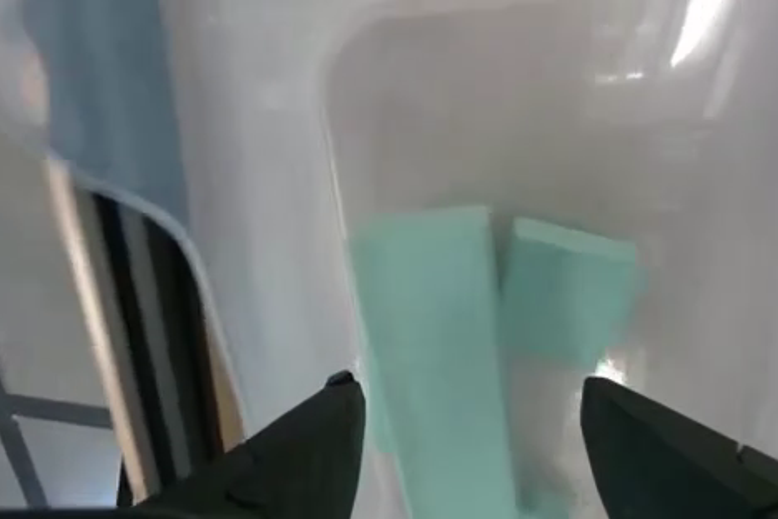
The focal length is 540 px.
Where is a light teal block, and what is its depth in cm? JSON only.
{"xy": [572, 280], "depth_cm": 13.3}
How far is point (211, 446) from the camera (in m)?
0.173
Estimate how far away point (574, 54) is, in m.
0.124
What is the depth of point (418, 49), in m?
0.129
